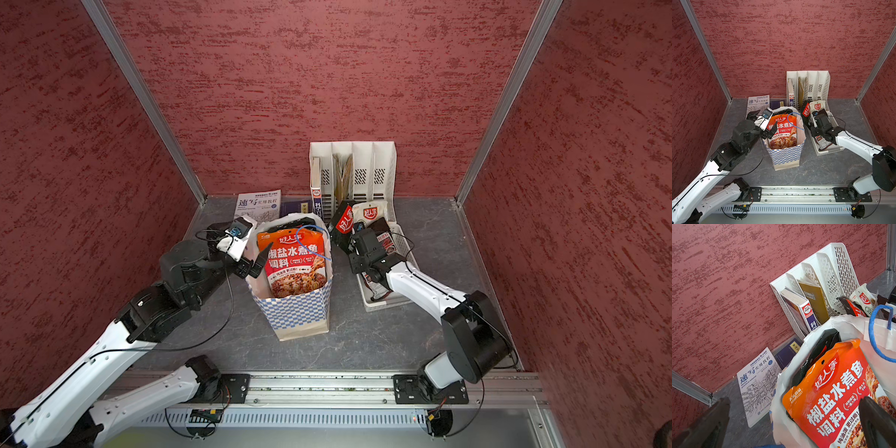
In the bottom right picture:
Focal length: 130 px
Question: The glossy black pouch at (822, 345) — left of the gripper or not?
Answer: No.

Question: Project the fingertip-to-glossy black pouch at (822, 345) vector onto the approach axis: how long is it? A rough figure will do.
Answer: 16 cm.

